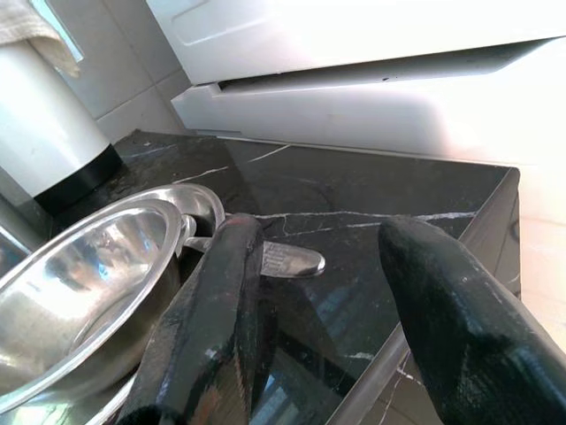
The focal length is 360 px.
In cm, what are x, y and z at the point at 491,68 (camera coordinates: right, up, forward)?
(12.4, 8.0, 20.5)

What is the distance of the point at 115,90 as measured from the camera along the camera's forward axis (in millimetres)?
585

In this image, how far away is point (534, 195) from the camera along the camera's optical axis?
0.23 metres

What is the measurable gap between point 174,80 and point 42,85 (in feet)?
0.89

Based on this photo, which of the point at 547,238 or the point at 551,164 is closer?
the point at 551,164

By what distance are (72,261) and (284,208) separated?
132mm

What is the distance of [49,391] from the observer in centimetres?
13.1

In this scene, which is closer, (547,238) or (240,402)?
(240,402)

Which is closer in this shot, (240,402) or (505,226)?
(240,402)

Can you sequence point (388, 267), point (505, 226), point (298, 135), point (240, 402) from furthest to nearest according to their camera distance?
1. point (298, 135)
2. point (505, 226)
3. point (388, 267)
4. point (240, 402)

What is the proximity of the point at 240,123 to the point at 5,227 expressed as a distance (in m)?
0.26

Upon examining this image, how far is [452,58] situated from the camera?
23.3cm

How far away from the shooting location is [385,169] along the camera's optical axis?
0.745 ft

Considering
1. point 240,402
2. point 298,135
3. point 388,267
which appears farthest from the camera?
point 298,135

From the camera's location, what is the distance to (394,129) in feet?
0.89

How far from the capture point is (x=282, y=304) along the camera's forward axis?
0.569 feet

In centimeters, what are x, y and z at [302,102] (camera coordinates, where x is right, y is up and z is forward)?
(2.1, 9.8, 33.4)

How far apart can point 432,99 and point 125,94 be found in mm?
524

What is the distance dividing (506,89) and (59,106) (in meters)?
0.44

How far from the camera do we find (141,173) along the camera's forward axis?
1.370 feet

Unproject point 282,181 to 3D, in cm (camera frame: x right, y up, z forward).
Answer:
(0.2, 1.9, 27.0)

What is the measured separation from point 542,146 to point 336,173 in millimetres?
124

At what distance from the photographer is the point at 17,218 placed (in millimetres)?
316
